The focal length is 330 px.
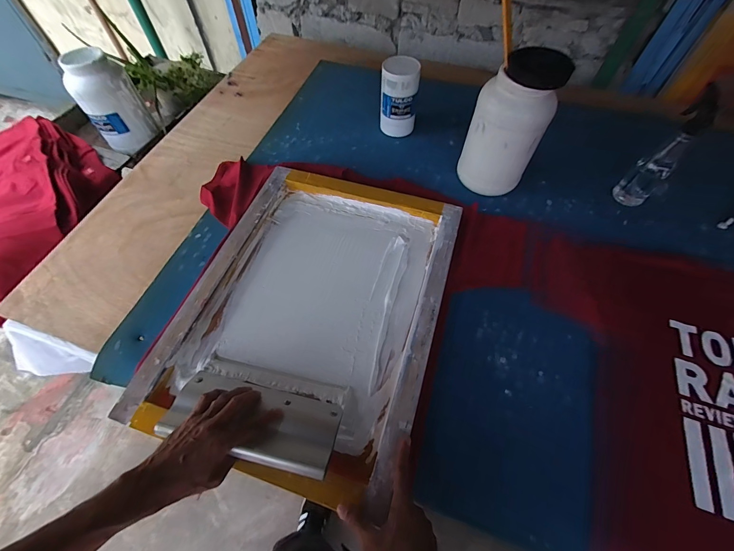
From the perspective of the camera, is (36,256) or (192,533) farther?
(192,533)

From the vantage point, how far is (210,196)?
2.607 ft

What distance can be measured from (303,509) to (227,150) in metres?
1.247

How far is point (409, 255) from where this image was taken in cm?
70.3

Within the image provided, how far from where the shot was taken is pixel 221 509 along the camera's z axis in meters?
1.233

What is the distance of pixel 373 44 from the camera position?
130.3 centimetres

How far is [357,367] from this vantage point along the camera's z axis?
1.918ft

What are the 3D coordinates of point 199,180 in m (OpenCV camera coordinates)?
(-0.432, -0.245, 0.851)

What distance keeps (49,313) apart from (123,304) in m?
0.148

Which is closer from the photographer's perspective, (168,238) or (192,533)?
(168,238)

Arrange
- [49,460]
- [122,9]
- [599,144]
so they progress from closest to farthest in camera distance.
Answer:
[599,144], [49,460], [122,9]

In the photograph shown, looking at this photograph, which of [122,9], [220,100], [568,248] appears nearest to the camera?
[568,248]

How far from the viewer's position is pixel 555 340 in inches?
24.50

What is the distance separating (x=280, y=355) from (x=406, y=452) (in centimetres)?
27.6

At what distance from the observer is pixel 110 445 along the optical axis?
1.370 metres

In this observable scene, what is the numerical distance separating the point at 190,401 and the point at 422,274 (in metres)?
0.469

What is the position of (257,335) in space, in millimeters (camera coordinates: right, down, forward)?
(-210, 115, 631)

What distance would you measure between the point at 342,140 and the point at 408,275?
0.475 metres

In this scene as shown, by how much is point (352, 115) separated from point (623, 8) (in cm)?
89.4

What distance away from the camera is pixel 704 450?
0.521m

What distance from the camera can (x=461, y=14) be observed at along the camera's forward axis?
3.793ft

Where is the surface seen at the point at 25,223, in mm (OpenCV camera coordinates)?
(-788, -119, 761)

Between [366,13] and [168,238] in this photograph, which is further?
[366,13]
